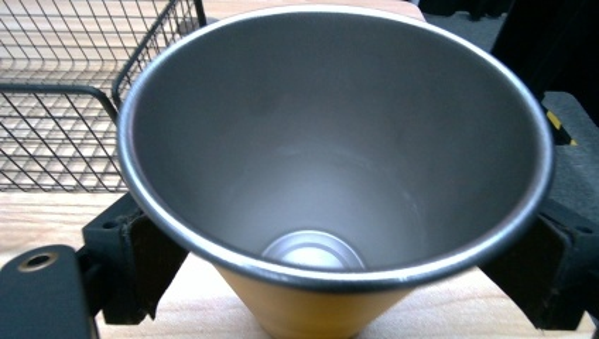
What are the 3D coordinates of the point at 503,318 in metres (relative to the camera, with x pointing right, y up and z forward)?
(0.094, -0.069, 0.140)

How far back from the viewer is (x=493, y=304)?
14.4 centimetres

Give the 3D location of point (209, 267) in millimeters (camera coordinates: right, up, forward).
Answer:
(-45, -50, 155)

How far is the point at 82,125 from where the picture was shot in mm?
223

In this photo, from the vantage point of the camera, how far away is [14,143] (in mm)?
209

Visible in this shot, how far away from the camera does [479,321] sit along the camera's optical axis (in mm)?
139

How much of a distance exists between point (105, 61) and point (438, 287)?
31.9 centimetres

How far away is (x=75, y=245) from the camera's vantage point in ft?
0.530

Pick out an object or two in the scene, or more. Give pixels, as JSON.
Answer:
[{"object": "yellow cup", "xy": [332, 175]}]

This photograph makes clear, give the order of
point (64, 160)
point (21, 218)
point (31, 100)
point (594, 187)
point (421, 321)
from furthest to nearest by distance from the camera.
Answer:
point (594, 187) > point (31, 100) > point (64, 160) > point (21, 218) > point (421, 321)

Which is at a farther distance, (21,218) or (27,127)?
(27,127)

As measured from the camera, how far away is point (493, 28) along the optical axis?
1659mm

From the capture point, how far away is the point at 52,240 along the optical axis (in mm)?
163

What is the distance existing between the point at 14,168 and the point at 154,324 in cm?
14.9

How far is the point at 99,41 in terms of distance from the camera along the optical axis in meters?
0.302

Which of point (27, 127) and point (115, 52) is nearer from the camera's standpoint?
point (27, 127)

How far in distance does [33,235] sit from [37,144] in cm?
7.6
